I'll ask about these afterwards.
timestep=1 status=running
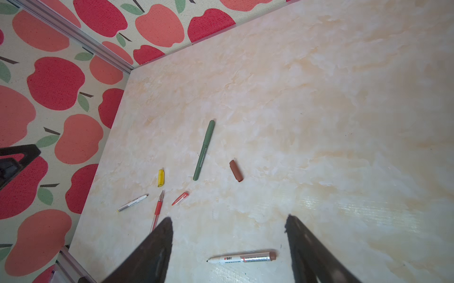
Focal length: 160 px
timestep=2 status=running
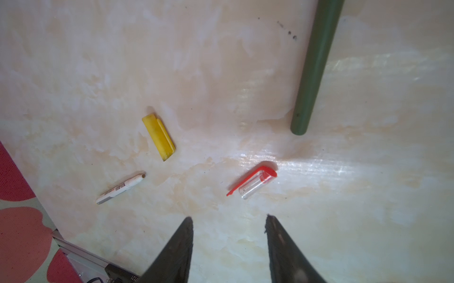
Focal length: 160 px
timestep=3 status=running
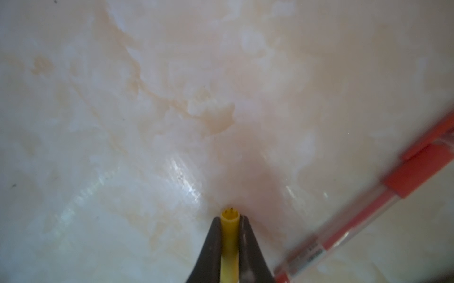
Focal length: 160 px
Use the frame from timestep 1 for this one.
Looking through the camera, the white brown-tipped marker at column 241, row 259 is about 26.3 cm away.
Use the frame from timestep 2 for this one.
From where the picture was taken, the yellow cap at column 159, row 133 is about 14.5 cm away.
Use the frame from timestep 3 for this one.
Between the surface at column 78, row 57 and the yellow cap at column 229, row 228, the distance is 13.1 cm.
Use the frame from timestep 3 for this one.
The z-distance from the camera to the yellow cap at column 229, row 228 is 8.7 cm.
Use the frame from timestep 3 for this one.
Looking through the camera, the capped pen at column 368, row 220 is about 9.5 cm away.
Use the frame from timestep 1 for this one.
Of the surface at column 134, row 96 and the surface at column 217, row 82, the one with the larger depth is the surface at column 134, row 96.
